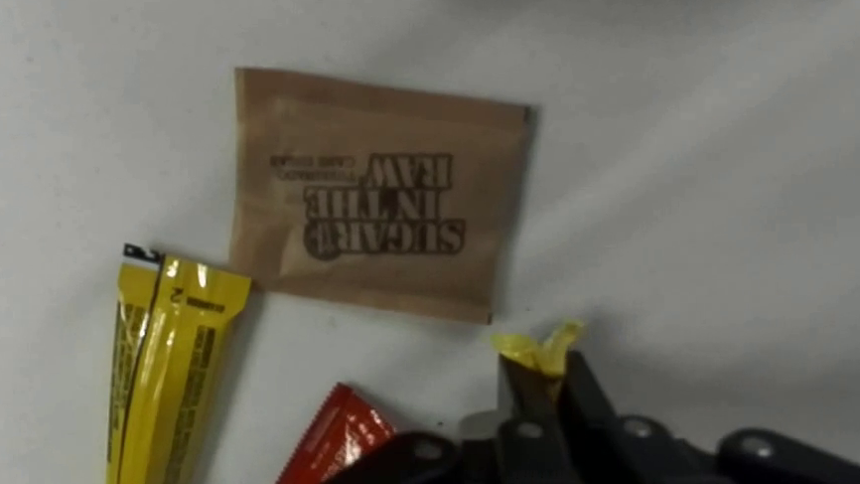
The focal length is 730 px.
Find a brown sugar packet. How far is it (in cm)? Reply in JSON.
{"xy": [381, 167], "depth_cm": 16.3}
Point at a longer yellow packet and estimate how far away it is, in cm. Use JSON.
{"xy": [183, 299], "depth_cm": 17.2}
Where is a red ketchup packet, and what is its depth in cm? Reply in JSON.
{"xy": [351, 428], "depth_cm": 18.3}
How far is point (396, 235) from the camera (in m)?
0.169
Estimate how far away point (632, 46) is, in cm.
15.7
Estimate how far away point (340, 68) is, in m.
0.158
